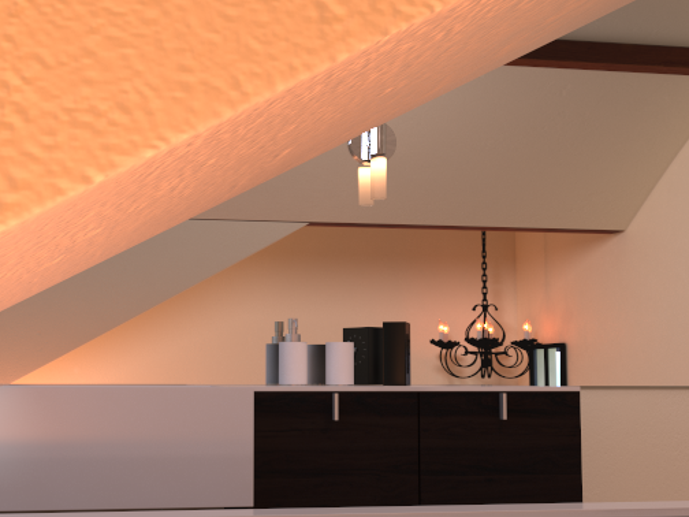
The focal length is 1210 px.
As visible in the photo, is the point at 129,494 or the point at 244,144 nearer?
the point at 244,144

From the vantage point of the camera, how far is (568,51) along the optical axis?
11.5ft

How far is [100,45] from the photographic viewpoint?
0.32m

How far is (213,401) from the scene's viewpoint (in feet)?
8.86

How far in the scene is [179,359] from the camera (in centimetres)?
313

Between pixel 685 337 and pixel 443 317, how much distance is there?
719 mm

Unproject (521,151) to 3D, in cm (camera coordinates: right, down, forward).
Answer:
(49, -30, 343)

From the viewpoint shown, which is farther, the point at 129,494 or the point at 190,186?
the point at 129,494

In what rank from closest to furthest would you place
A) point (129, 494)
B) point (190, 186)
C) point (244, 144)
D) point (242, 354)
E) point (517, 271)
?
point (244, 144), point (190, 186), point (129, 494), point (242, 354), point (517, 271)

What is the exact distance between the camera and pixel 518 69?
347 centimetres

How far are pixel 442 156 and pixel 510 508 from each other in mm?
1505

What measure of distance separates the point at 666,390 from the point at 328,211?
109cm

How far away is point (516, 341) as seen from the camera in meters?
3.36

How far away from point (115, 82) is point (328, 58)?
0.19 feet

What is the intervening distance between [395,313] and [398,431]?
0.48 meters

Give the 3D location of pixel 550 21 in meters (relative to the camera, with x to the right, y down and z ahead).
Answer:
(0.10, -0.12, 0.62)

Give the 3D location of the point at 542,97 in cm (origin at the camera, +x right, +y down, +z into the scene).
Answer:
(56, -45, 347)

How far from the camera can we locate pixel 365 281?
3.28 m

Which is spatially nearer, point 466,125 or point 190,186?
point 190,186

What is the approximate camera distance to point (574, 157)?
3469mm

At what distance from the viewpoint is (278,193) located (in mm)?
3246

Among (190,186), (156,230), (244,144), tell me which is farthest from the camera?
(156,230)

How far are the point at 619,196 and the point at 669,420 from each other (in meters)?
0.65
